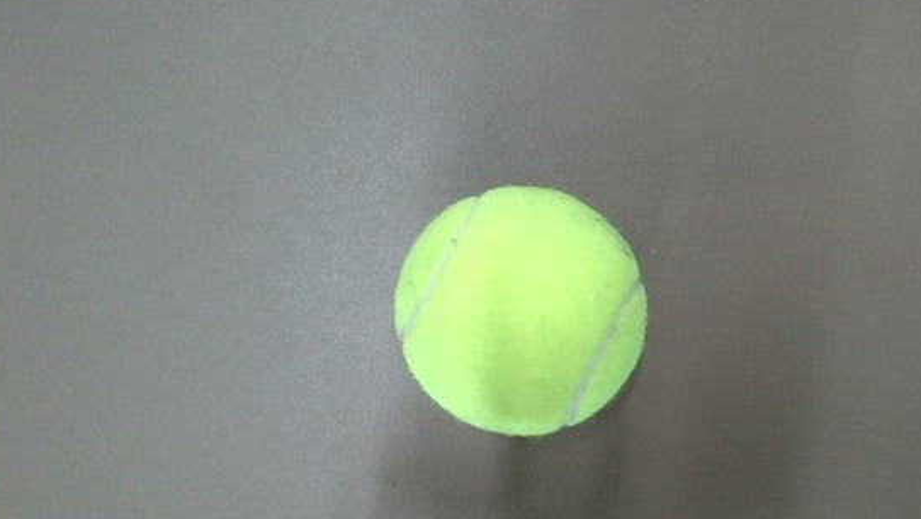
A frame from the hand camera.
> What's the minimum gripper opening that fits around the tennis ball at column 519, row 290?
6.4 cm
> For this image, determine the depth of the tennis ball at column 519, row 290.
15.5 cm
